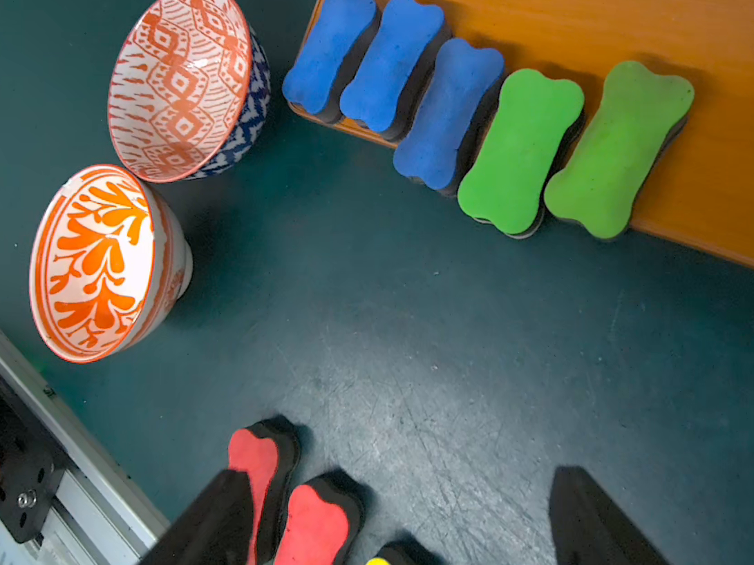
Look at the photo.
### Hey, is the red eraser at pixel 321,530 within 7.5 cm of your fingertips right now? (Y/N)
N

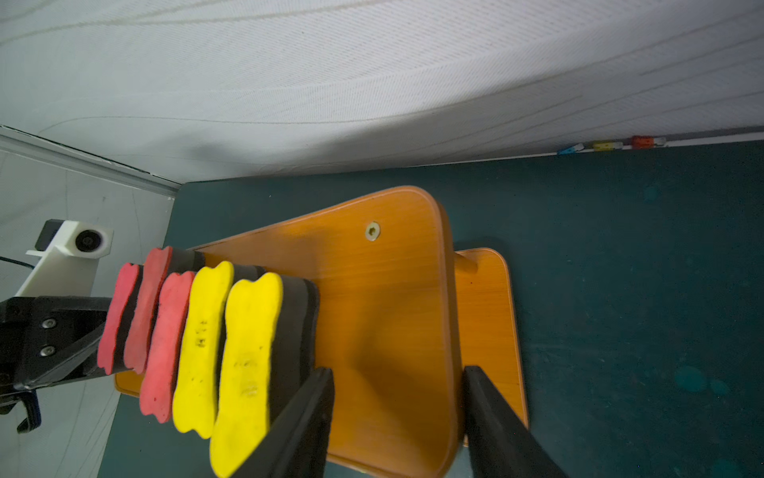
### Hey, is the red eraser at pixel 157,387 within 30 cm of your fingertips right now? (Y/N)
Y

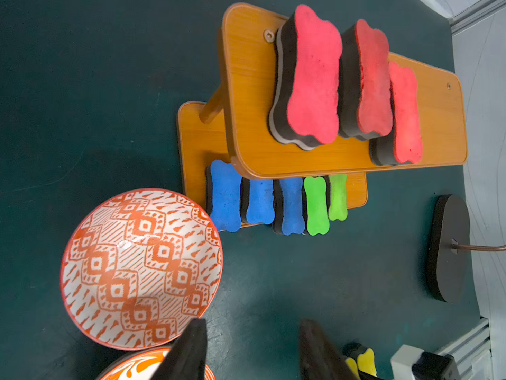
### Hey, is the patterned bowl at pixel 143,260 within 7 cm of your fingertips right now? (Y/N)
N

